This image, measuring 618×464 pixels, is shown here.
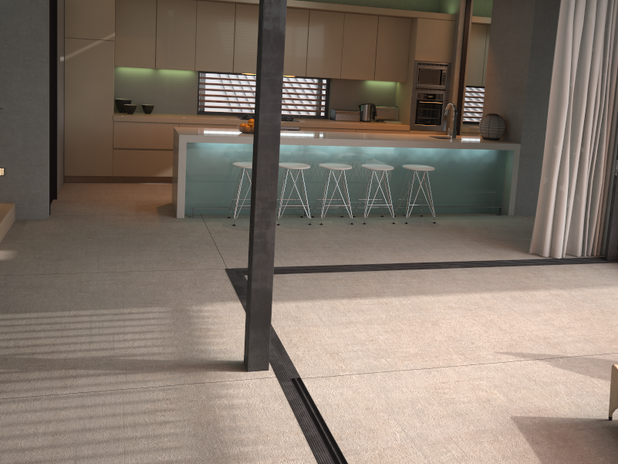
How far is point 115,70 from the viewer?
9.33m

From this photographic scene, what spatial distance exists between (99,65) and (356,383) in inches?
251

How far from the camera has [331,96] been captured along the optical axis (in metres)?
10.2

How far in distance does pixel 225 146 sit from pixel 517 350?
13.7 feet

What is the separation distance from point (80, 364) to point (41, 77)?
3819 millimetres

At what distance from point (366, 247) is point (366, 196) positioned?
1.15 metres

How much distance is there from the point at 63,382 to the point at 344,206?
4.67m

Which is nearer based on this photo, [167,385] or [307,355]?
[167,385]

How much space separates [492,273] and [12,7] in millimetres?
5138

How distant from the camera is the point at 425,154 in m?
8.12

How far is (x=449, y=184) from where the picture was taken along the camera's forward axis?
8310mm

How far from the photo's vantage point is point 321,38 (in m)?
9.55

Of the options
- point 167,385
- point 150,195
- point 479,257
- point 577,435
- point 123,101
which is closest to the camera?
point 577,435

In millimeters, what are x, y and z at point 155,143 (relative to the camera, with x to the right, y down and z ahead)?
(-2050, -1178, 9112)

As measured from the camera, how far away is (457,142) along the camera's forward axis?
316 inches

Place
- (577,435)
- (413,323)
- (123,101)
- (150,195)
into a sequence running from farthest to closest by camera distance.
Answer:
(123,101) > (150,195) > (413,323) > (577,435)

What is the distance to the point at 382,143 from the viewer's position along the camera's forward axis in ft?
25.5

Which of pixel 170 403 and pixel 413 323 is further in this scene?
pixel 413 323

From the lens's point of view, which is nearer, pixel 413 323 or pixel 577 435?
pixel 577 435

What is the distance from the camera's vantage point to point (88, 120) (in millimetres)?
8813

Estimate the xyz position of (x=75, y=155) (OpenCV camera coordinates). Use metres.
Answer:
(-3.02, -0.99, 8.89)

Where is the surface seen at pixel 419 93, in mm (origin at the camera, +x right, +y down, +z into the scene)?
(1635, -2043, 9919)

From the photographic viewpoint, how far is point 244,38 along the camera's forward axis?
30.4ft
